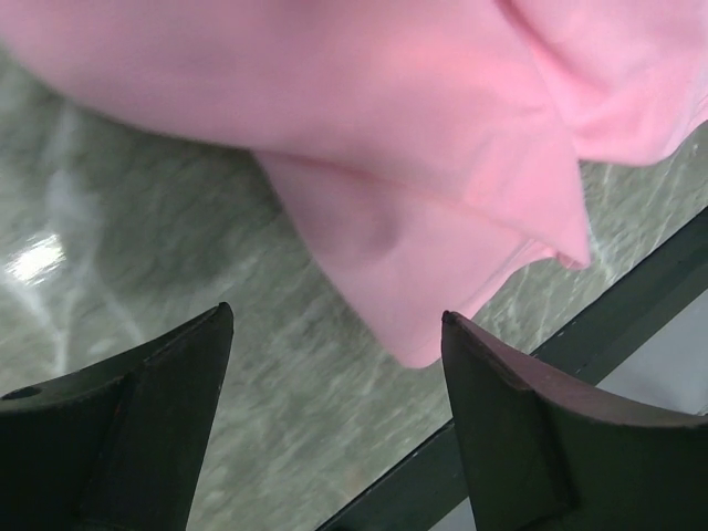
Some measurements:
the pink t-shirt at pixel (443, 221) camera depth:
18 cm
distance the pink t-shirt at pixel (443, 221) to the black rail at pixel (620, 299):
23 cm
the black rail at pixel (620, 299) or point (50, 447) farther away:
the black rail at pixel (620, 299)
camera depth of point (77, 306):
14 cm
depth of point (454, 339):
13 cm
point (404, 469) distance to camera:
30 cm
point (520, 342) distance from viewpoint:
30 cm
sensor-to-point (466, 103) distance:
15 cm
